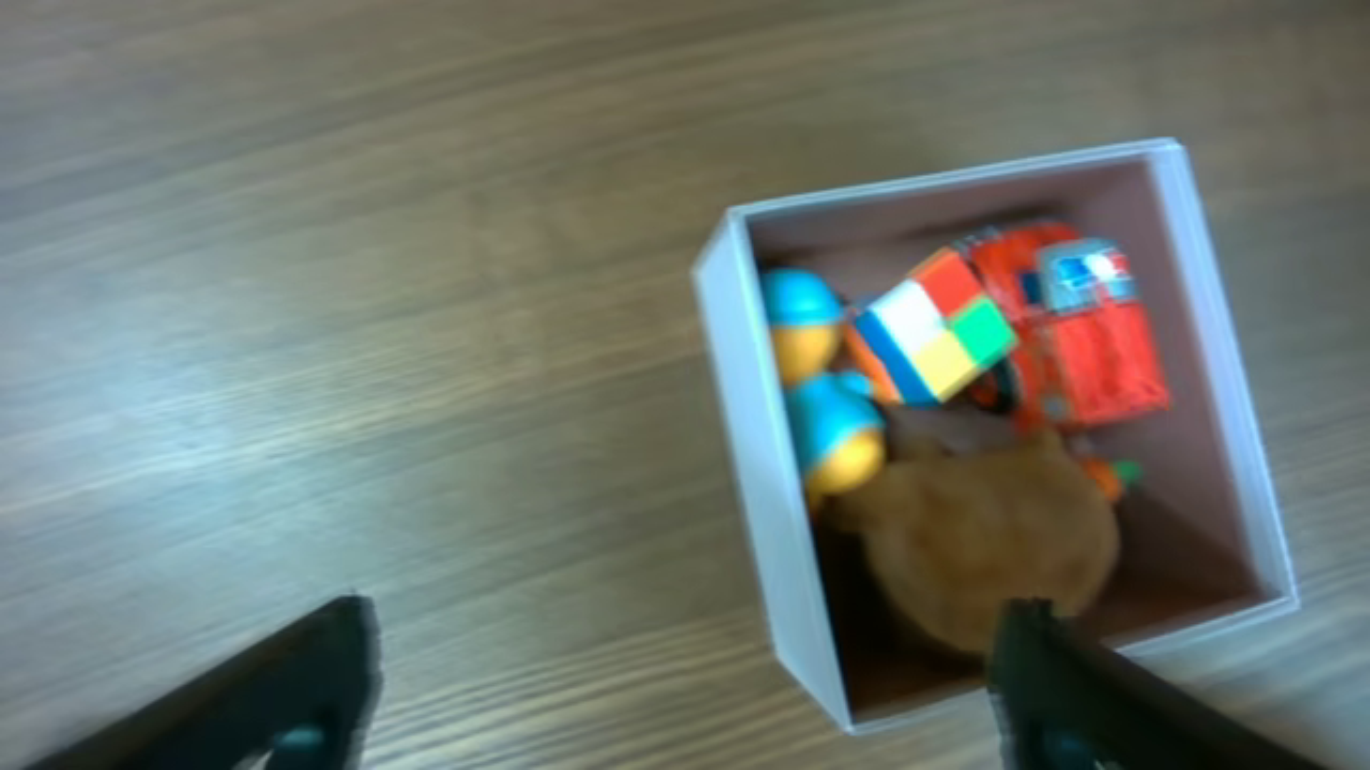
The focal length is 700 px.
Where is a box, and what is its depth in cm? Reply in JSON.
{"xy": [1201, 584], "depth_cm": 30.4}
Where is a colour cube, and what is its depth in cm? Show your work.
Location: (930, 334)
Endpoints: (871, 379), (985, 293)
Size in pixels = √((985 - 871)² + (379 - 293)²) = 143 px
Physical size ≈ 6.2 cm
Depth = focal length · physical size / size in pixels = 700 · 6.2 / 143 = 30.3 cm
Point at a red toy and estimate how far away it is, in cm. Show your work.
Location: (1077, 377)
Endpoints: (1034, 226), (1077, 429)
Size in pixels = √((1077 - 1034)² + (429 - 226)²) = 208 px
Physical size ≈ 9.1 cm
Depth = focal length · physical size / size in pixels = 700 · 9.1 / 208 = 30.6 cm
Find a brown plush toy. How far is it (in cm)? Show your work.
Location: (987, 527)
Endpoints: (886, 597), (1082, 470)
Size in pixels = √((1082 - 886)² + (597 - 470)²) = 234 px
Physical size ≈ 9.7 cm
Depth = focal length · physical size / size in pixels = 700 · 9.7 / 234 = 29.0 cm
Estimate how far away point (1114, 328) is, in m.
0.289
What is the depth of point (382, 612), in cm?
30.6
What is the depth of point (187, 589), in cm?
29.6
